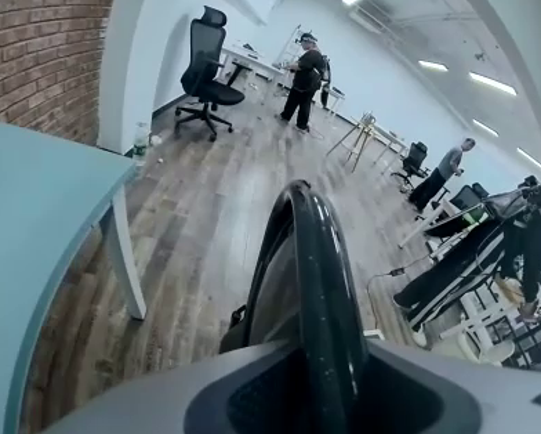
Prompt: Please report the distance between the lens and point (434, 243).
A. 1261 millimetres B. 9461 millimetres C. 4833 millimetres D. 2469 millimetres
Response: D. 2469 millimetres

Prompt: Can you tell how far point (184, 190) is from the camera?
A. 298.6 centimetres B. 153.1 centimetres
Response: B. 153.1 centimetres

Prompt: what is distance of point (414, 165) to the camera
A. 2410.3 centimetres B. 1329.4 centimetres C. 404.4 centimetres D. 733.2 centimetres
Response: C. 404.4 centimetres

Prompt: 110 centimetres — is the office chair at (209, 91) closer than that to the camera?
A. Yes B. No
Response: B. No

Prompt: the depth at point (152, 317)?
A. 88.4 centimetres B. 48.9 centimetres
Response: A. 88.4 centimetres

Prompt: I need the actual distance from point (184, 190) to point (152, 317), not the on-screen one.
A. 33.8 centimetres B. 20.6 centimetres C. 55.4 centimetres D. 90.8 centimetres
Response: D. 90.8 centimetres

